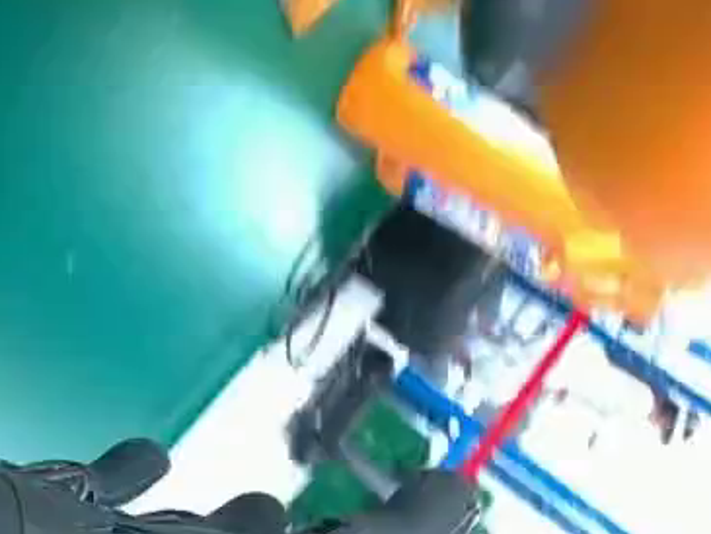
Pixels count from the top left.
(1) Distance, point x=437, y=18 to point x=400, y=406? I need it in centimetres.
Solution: 183
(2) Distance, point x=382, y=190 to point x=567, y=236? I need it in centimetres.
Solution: 23
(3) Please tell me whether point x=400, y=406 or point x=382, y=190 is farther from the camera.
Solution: point x=400, y=406
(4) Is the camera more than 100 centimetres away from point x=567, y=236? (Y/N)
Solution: N.
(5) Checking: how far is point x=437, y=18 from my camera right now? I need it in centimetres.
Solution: 64
